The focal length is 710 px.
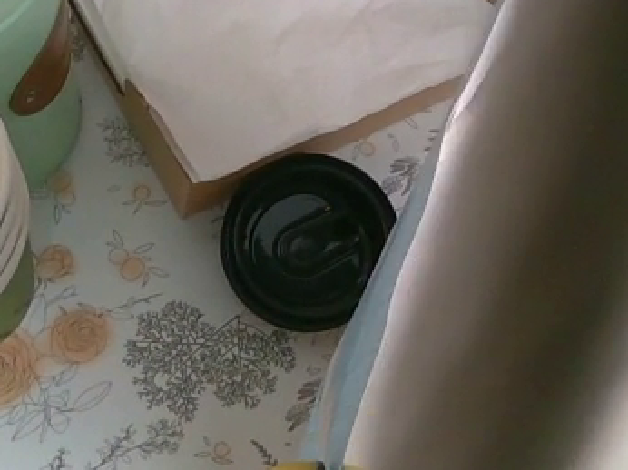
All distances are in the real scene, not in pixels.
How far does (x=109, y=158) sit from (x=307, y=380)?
159mm

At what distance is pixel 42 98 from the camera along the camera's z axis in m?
0.302

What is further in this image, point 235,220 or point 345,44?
point 345,44

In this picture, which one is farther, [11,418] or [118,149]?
[118,149]

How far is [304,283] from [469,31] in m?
0.163

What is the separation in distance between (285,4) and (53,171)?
6.03 inches

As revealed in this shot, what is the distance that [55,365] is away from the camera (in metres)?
0.344

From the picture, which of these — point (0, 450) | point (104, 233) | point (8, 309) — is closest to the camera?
point (8, 309)

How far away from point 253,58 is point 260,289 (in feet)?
0.392

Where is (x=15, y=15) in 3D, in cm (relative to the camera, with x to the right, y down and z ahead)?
(-10.5, -7.7, 24.7)

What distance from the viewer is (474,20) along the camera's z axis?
0.388m

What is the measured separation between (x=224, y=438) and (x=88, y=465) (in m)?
0.066

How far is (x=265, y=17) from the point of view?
0.382 metres

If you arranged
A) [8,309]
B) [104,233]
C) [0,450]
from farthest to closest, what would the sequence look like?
[104,233] → [0,450] → [8,309]

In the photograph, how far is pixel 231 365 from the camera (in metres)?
0.363

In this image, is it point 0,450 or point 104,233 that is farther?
point 104,233

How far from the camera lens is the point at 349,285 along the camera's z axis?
0.363m

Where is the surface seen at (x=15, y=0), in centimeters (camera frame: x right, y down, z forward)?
(-10.2, -8.0, 24.2)

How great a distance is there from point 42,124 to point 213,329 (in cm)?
13.1

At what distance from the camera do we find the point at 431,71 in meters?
0.370

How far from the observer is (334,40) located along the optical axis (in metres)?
0.381

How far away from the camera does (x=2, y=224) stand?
8.63 inches

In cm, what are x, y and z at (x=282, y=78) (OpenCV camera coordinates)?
(-1.6, -8.0, 36.4)
